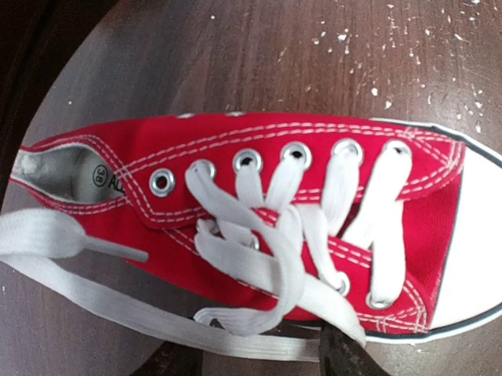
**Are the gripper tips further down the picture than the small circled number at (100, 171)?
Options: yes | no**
yes

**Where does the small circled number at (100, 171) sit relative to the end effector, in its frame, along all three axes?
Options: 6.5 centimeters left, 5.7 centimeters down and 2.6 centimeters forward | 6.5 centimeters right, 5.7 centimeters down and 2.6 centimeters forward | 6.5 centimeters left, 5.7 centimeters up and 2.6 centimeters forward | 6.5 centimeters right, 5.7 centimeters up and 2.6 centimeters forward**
6.5 centimeters left, 5.7 centimeters up and 2.6 centimeters forward

